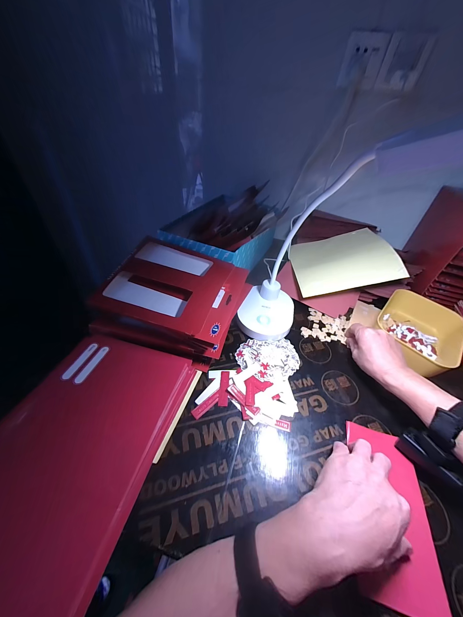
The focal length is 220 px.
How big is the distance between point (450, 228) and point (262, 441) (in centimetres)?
70.7

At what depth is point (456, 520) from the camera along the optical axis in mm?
272

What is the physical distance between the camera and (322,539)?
0.189 metres

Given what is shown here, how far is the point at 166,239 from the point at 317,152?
485 mm

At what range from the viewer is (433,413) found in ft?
0.913

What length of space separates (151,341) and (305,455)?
0.965 ft

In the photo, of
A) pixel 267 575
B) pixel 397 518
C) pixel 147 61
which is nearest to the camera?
pixel 267 575

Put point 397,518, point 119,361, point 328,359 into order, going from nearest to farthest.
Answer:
point 397,518, point 119,361, point 328,359

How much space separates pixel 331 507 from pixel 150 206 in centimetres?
114.5

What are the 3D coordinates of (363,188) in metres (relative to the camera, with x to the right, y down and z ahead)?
(0.418, -0.379, 0.708)

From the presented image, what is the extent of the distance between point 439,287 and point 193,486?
25.76 inches

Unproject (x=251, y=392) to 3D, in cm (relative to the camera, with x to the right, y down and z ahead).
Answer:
(3.3, 13.5, 36.2)

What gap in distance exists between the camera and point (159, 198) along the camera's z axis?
1.056m

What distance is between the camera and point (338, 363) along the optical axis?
1.399 feet

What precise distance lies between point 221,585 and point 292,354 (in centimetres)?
30.6

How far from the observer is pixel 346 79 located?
1.720ft

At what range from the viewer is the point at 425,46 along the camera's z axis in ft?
1.537

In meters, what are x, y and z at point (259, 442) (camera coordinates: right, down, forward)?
(0.040, 0.190, 0.317)

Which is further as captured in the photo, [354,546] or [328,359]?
[328,359]

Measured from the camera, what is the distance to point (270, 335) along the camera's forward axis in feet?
1.451

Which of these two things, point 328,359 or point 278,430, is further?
point 328,359

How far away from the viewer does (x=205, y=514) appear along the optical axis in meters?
0.257

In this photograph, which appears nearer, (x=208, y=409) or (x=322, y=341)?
(x=208, y=409)
